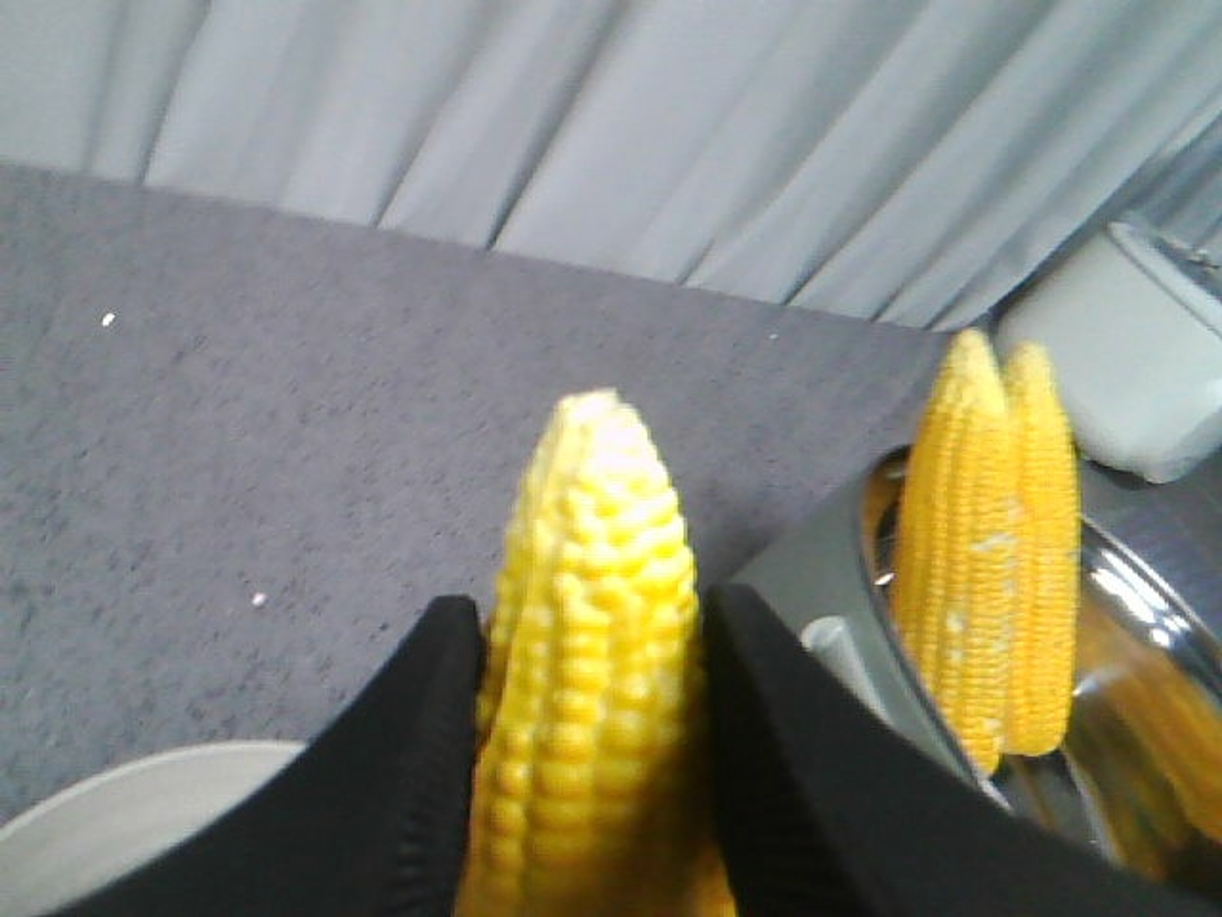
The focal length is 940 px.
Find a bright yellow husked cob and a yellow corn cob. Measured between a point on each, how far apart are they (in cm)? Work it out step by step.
Bright yellow husked cob: pixel (951, 597), depth ~ 37.2 cm
Yellow corn cob: pixel (1045, 602), depth ~ 40.4 cm
Offset in the image plane ~ 5.2 cm
Depth offset = 40.4 - 37.2 = 3.2 cm
Total distance = sqrt(offset in the image plane**2 + depth offset**2) = sqrt(5.2**2 + 3.2**2) = 6.1 cm
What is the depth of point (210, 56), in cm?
44.7
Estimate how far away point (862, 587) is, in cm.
32.4
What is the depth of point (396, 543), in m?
0.407
